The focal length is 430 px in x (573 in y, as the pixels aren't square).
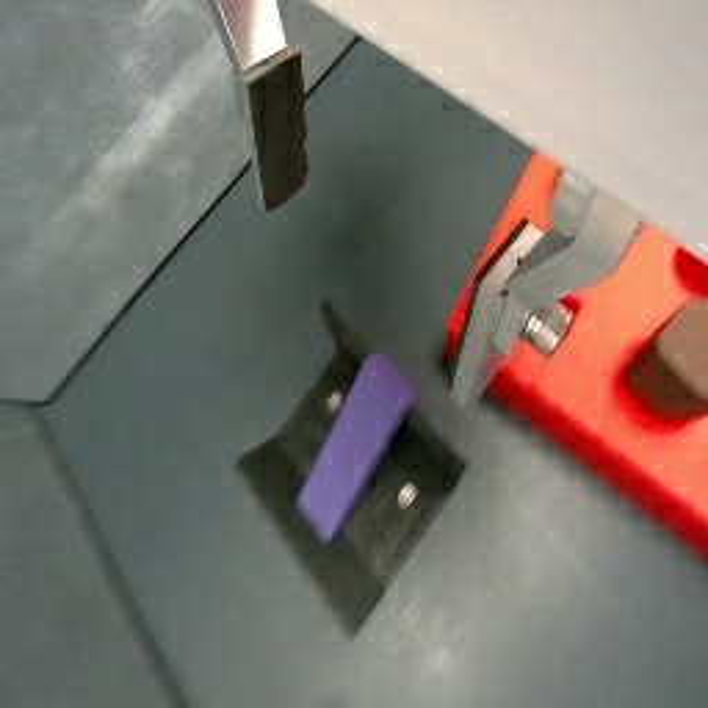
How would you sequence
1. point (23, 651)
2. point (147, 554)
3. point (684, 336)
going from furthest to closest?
point (147, 554) → point (23, 651) → point (684, 336)

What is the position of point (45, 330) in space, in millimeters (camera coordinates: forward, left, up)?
(374, 263, 15)

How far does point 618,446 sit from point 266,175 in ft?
0.777

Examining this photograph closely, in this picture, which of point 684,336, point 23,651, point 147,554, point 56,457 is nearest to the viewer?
point 684,336

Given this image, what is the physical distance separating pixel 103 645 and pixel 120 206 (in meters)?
0.266

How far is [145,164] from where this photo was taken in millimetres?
378

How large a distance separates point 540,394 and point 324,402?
0.155m

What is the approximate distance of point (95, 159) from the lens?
36.4cm

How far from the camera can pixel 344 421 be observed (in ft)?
0.912

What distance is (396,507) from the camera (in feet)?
1.023

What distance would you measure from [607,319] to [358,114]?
257 millimetres

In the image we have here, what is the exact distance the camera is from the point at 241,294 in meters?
0.383

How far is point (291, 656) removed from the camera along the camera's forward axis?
306 mm

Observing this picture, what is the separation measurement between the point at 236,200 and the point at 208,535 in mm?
227

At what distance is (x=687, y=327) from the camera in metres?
0.220

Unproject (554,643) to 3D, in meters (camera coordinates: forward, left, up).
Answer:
(0.282, -0.137, -0.143)

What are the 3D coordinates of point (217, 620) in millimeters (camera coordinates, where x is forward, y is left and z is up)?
(321, 96, -150)

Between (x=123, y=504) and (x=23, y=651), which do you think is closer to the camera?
(x=23, y=651)

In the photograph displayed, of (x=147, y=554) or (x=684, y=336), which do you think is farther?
(x=147, y=554)

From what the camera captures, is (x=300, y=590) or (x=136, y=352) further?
(x=136, y=352)

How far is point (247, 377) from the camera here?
0.363m

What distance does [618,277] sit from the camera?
28.2cm

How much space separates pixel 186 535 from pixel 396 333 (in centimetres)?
20.6
